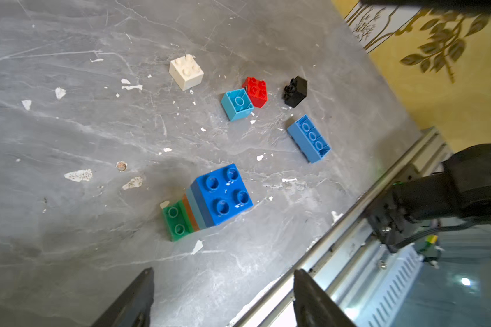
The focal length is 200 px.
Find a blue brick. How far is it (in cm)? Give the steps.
Location: (309, 140)
Edges: (299, 147), (319, 132)
Size in pixels = sqrt((319 - 299)^2 + (147 - 132)^2) = 25 px
True size ≈ 4.0 cm
Depth = focal length * true size / size in pixels = 200 * 4.0 / 25 = 32.0 cm
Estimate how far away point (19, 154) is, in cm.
17.6
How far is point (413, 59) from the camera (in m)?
0.50
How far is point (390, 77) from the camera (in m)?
0.54
